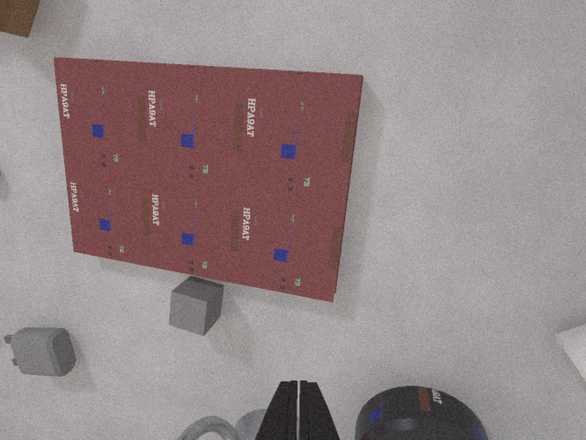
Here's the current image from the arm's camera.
- Depth of the plug @ x=42, y=351 from the viewer (metres)? Format: JSON
- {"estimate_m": 0.284}
- Depth of the block @ x=196, y=305 from the viewer (metres)? Format: JSON
- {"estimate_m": 0.228}
- Depth of the book @ x=211, y=169 from the viewer (metres)? Format: JSON
- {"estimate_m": 0.215}
- Depth of the spot at x=149, y=90 from the viewer (metres)? Format: JSON
- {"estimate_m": 0.211}
- Depth of the spot at x=552, y=370 from the viewer (metres)? Format: JSON
- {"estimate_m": 0.210}
- Depth of the spot at x=253, y=34 from the viewer (metres)? Format: JSON
- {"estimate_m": 0.201}
